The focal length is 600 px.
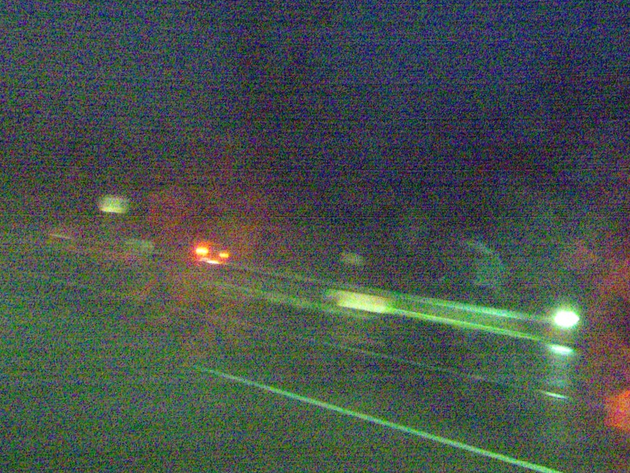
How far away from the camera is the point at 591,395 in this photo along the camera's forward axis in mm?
8186

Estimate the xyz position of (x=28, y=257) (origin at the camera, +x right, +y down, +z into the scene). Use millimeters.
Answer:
(-10263, 789, 23768)

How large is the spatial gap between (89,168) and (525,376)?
23.9 m

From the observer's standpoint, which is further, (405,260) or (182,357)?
(405,260)

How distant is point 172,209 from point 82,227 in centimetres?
383

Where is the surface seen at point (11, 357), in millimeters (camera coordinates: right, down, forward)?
(-3328, 1312, 7210)

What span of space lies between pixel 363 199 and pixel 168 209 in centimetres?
1267

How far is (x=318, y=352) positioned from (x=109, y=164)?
21667 millimetres

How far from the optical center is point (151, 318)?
38.5ft

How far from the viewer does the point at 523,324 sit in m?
27.4

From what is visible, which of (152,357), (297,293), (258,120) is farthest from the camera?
(258,120)

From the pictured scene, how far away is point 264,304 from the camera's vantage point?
17288mm

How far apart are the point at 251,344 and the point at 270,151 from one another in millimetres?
46796

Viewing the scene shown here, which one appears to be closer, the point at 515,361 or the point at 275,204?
the point at 515,361

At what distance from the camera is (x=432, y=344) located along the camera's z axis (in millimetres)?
13010

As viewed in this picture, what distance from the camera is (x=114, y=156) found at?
28.9m

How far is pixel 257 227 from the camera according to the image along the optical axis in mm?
56395

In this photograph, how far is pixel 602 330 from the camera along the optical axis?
18.6m

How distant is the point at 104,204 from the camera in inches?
1132

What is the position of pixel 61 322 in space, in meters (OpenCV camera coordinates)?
(-3.92, 1.32, 10.08)

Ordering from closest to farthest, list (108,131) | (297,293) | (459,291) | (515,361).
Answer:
(515,361) < (297,293) < (108,131) < (459,291)

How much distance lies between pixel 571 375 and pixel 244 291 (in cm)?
1096

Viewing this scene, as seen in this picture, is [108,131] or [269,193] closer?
[108,131]
